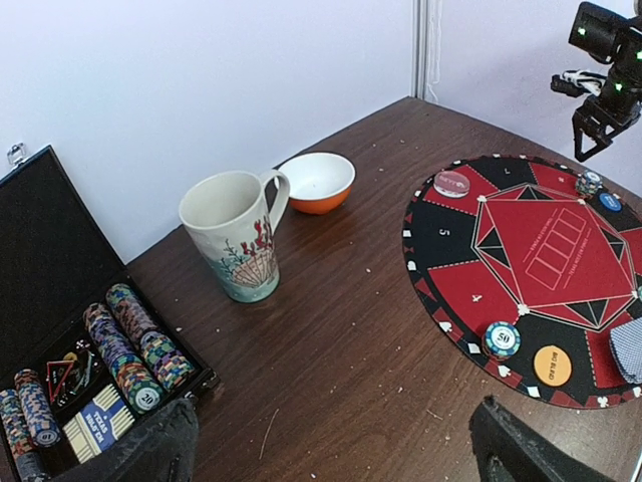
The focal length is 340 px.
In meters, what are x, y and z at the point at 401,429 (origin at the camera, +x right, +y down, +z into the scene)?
(0.068, 0.171, 0.289)

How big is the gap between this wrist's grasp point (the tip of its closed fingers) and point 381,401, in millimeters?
243

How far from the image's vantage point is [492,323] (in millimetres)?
352

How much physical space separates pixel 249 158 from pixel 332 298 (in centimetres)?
31.5

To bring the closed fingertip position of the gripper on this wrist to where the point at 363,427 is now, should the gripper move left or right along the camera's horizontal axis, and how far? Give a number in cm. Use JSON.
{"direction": "right", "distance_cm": 3.1}

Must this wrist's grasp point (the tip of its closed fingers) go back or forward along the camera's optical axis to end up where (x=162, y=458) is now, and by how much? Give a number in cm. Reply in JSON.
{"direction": "back", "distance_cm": 2.1}

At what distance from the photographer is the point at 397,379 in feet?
1.067

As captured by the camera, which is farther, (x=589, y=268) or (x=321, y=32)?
(x=321, y=32)

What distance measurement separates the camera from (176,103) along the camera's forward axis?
0.425 m

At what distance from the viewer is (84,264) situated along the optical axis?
36.7cm

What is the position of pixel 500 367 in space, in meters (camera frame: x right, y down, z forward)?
(0.181, 0.124, 0.316)

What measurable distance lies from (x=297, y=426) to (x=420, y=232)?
0.299 m

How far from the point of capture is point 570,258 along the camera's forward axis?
401 mm

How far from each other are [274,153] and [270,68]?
160mm

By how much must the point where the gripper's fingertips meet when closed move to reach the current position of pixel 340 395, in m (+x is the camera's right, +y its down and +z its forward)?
(0.009, 0.093, 0.226)

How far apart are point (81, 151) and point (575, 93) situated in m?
0.715

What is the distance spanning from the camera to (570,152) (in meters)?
0.615

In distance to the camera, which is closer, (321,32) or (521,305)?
(521,305)

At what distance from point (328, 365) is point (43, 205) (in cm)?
39.4

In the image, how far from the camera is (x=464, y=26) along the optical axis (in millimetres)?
622

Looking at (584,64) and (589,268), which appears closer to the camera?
(589,268)

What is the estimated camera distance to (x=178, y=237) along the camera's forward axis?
501 millimetres

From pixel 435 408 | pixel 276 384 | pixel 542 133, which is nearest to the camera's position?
pixel 435 408

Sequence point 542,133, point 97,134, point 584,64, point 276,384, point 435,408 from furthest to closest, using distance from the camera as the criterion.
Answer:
point 542,133, point 584,64, point 97,134, point 276,384, point 435,408

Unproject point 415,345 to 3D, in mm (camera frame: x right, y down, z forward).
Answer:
(92, 102, 348)

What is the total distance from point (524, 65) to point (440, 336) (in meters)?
0.629

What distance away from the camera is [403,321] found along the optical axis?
1.215 feet
